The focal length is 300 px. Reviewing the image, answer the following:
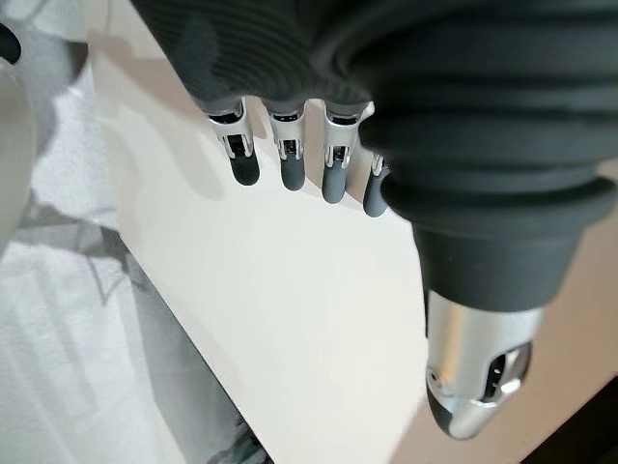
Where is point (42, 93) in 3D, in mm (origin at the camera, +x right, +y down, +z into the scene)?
(-493, -282, 542)

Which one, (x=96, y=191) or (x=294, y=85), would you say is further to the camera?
(x=96, y=191)

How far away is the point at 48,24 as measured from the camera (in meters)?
0.521

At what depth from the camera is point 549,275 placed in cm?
5.8

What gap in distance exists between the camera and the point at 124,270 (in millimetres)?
672

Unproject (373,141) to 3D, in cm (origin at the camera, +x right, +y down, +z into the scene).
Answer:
(1.2, -2.2, 6.1)

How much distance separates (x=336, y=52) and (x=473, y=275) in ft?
0.168

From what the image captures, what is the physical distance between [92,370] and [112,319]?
0.422ft

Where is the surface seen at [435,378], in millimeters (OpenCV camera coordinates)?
(32, 34, 80)

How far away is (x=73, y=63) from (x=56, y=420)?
0.756 m

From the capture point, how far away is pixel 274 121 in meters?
0.147

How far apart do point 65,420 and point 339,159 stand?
0.906 meters

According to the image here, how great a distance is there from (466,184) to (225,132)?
117 mm

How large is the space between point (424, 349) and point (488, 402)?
0.100m

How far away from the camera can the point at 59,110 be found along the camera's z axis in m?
0.558

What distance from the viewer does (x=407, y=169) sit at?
0.192 feet

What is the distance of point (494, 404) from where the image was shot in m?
0.076

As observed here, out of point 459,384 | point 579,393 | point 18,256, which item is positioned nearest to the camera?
point 459,384

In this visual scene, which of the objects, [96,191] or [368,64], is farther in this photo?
[96,191]

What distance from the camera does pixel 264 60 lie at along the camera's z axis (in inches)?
2.87

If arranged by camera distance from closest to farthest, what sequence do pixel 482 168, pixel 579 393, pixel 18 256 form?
pixel 482 168 < pixel 579 393 < pixel 18 256

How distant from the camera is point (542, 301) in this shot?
2.40 inches

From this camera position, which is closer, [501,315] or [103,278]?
[501,315]
